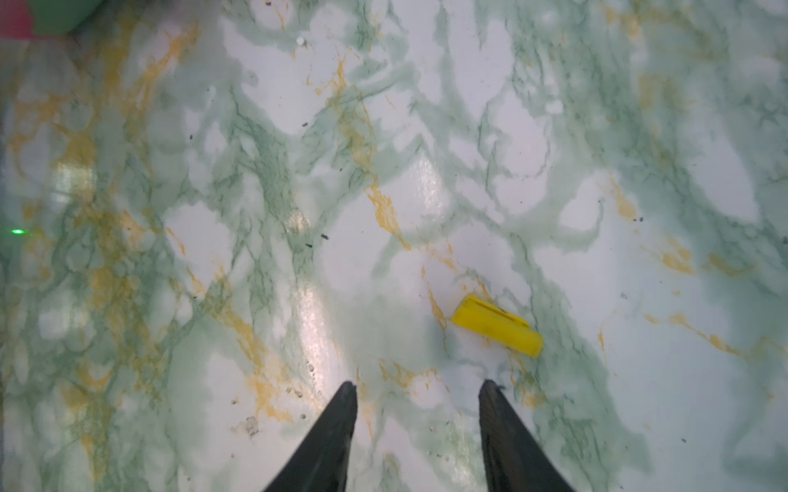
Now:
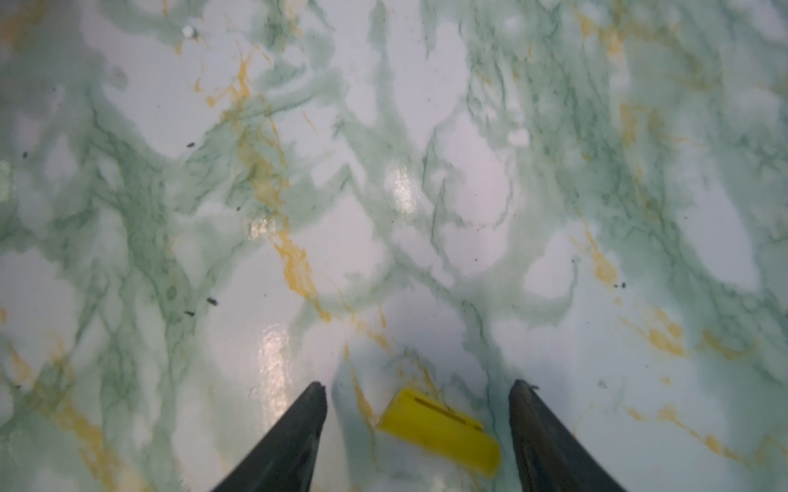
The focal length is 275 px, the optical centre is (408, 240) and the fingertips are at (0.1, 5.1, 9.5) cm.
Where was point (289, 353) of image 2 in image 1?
[380, 273]
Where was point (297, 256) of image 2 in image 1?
[385, 202]
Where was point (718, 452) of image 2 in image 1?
[720, 348]
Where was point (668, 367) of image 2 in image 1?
[679, 282]
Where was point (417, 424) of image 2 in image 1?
[479, 318]
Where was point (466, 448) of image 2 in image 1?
[516, 339]
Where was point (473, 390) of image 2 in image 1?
[520, 300]
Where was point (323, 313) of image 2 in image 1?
[405, 244]
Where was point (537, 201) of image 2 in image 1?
[570, 155]
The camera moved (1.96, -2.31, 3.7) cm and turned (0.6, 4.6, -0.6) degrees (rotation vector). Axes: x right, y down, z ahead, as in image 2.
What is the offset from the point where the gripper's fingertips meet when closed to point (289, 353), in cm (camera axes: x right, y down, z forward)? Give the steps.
In image 1: (380, 273)
Lens distortion: small
Without the rotation = (380, 273) rotated by (-0.6, -4.6, 0.6) degrees = (357, 276)
Shift in y = 276 − 353 = -77 px
Pixels from centre = 276 − 240 = 36 px
Depth = (focal length × move down − pixels from centre × move ahead) ÷ shift = (275 × (-2.31) − 36 × 3.7) ÷ (-77) = (-635.25 − 133.2) ÷ (-77) = -768.45 ÷ (-77) = 10.0 cm
Right of the camera ≈ -4.4 cm
Down from the camera ≈ 3.8 cm
Offset = (right, down, depth) − fingertips = (-4.4, 3.8, 10.0) − (0.1, 5.1, 9.5) = (-4.5, -1.3, 0.5) cm
If I closed now, would that point be between the fingertips? maybe
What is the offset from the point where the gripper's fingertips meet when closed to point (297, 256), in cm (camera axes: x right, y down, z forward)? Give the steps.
In image 1: (385, 202)
Lens distortion: small
Without the rotation = (385, 202) rotated by (-0.6, -4.6, 0.6) degrees = (363, 204)
Shift in x = 363 − 297 = 66 px
Pixels from centre = 363 − 408 = -45 px
Depth = (focal length × move right − pixels from centre × move ahead) ÷ shift = (275 × 1.96 − (-45) × 3.7) ÷ 66 = (539 − (-166.5)) ÷ 66 = 705.5 ÷ 66 = 10.7 cm
Right of the camera = (x − centre x) × depth ÷ focal length = (297 − 408) × 10.7 ÷ 275 = -4.3 cm
Down from the camera = (y − centre y) × depth ÷ focal length = (256 − 240) × 10.7 ÷ 275 = 0.6 cm
Offset = (right, down, depth) − fingertips = (-4.3, 0.6, 10.7) − (0.1, 5.1, 9.5) = (-4.4, -4.5, 1.2) cm
If I closed now, would that point be between the fingertips? no
